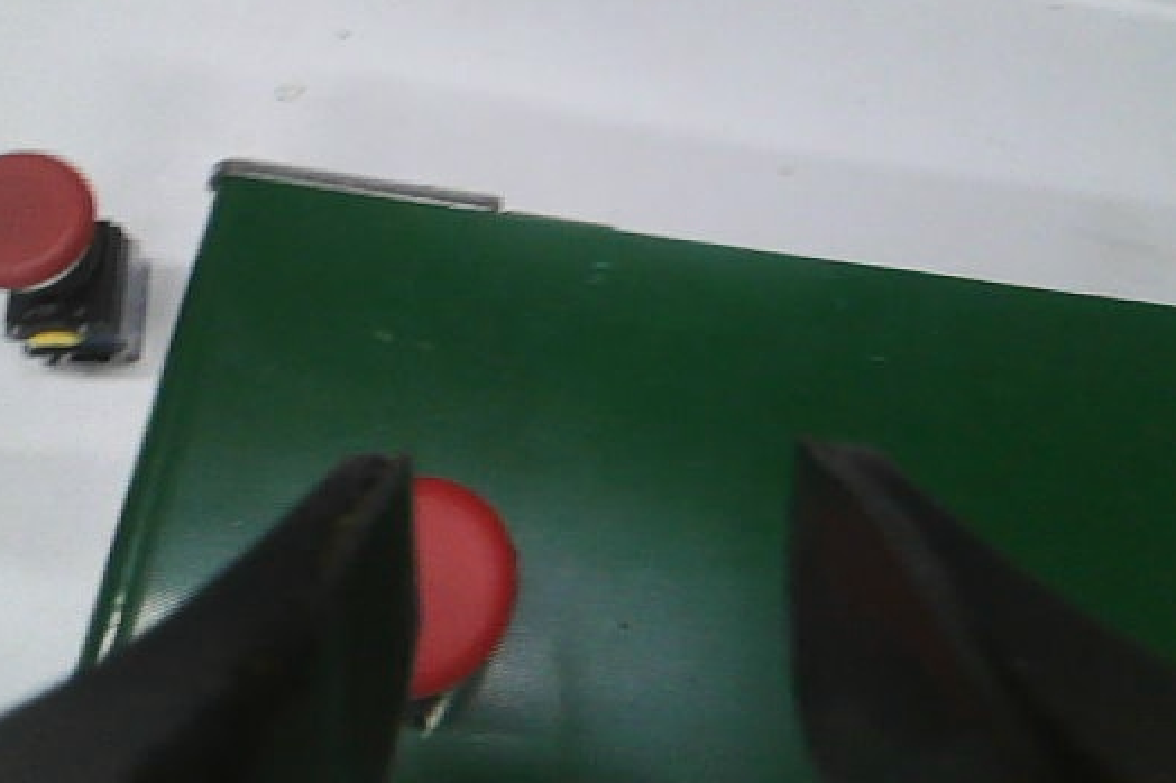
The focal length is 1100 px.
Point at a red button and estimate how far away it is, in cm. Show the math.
Position in the image: (463, 582)
Opposite edges: (462, 683), (466, 488)
Size in the image = sqrt((466 - 462)**2 + (683 - 488)**2) = 195 px
Real size ~ 3.8 cm
Depth = focal length * real size / size in the image = 1100 * 3.8 / 195 = 21.4 cm
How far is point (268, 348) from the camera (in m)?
0.283
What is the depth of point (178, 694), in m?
0.070
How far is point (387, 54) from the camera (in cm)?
39.7
